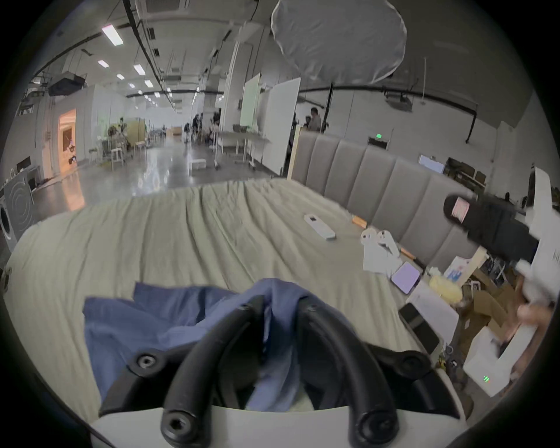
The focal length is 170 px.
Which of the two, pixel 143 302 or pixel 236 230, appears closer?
pixel 143 302

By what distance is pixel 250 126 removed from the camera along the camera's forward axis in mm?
3181

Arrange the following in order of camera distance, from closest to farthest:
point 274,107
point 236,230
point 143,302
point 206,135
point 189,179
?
point 143,302, point 236,230, point 189,179, point 274,107, point 206,135

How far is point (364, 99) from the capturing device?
5223 millimetres

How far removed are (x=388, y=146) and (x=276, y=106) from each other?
16.807ft

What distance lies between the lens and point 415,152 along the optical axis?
4.33 meters

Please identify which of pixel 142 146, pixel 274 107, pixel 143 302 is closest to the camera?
pixel 143 302

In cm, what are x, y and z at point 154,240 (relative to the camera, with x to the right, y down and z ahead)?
(-36.6, 4.5, 39.3)

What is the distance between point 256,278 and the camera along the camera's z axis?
14.28 inches

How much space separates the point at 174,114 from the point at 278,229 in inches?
277.15

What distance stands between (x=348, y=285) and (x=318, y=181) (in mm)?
661

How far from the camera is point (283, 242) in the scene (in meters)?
0.50

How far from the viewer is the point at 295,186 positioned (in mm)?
973

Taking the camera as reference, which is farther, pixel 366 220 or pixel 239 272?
pixel 366 220

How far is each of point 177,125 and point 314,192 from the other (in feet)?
22.25

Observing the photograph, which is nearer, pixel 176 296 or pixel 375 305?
pixel 176 296

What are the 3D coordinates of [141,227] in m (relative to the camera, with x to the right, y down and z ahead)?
(-0.458, 0.008, 0.425)

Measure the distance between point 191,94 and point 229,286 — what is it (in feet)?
24.15

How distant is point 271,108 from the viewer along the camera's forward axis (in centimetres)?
279.9

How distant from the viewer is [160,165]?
2.82m

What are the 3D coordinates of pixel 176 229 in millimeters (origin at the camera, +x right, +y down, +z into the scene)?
(-323, 16, 454)

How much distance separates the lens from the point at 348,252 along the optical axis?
1.660 feet

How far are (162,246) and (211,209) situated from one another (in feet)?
0.84
